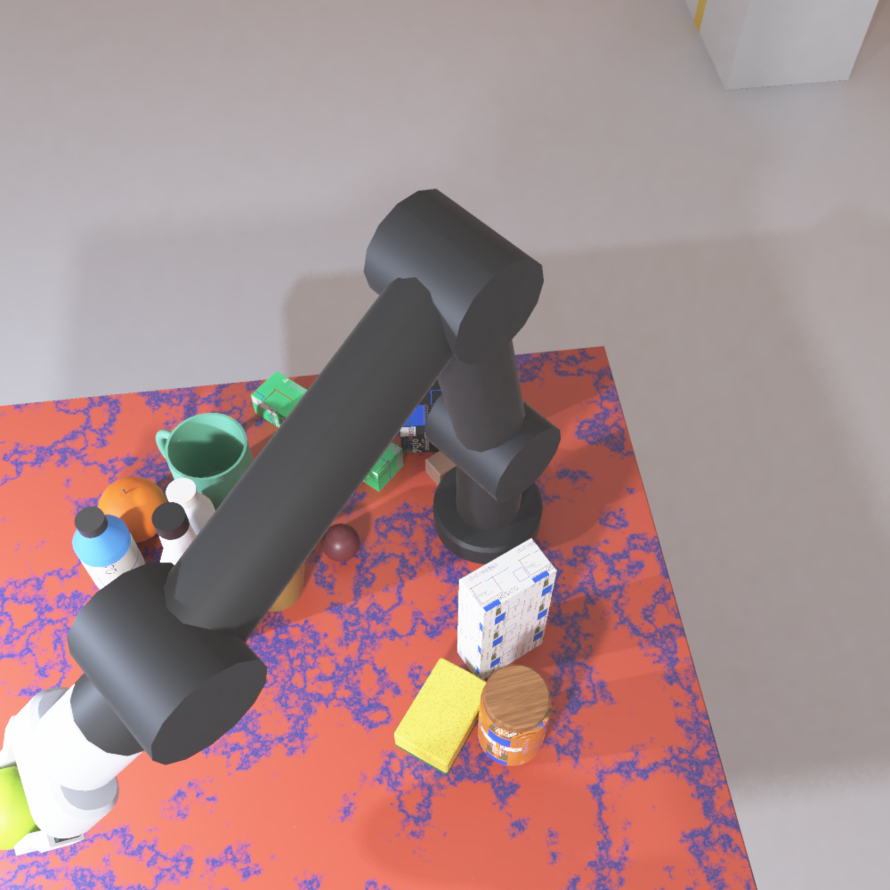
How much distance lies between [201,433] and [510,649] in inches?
16.50

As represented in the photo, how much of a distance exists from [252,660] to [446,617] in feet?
1.434

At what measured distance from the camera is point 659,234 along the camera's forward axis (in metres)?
2.390

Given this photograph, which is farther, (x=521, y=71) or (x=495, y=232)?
(x=521, y=71)

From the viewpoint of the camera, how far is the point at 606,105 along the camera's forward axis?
266.5 centimetres

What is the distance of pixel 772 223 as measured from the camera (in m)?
2.411

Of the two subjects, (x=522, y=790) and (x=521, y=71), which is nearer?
(x=522, y=790)

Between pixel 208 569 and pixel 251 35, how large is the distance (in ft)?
8.319

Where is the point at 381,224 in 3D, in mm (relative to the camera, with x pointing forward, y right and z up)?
(746, -48, 165)

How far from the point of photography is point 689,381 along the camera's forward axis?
2.139 metres

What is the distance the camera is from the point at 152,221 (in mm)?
2417

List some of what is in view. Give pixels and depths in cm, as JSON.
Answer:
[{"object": "box", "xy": [504, 609], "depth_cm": 92.2}, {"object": "block", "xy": [438, 466], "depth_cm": 115.9}]

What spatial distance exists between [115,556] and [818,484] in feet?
4.767

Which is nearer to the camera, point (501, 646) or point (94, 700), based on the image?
point (94, 700)

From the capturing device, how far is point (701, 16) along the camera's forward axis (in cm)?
281.1

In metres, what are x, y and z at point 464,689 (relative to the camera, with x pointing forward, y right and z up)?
(1.002, 0.019, -0.246)

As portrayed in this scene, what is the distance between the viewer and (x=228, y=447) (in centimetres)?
114.8

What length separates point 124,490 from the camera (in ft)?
3.563
